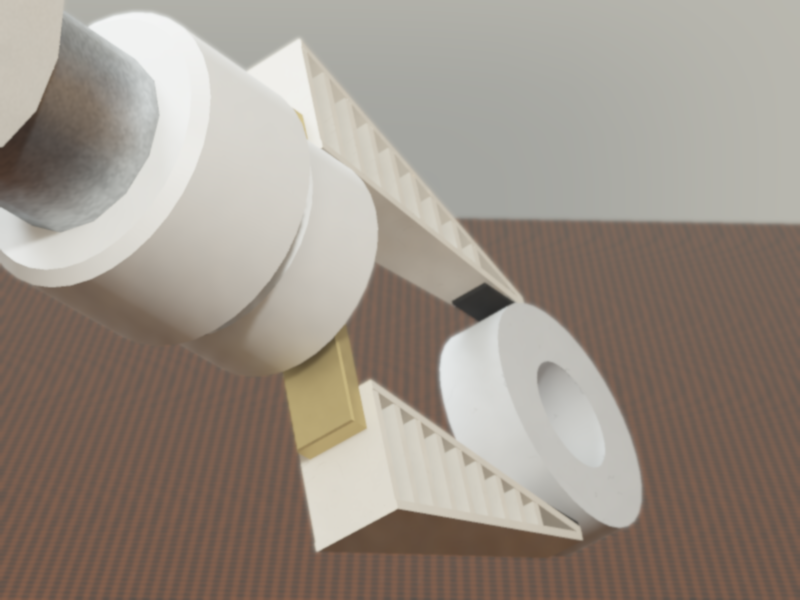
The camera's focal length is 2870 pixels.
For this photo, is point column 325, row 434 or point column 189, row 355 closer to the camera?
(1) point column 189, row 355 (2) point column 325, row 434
(2) point column 325, row 434
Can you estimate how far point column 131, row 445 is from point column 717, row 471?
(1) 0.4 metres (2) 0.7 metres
(2) 0.7 metres
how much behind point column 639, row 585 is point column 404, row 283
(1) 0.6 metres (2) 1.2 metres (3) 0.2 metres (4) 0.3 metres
(2) 1.2 metres
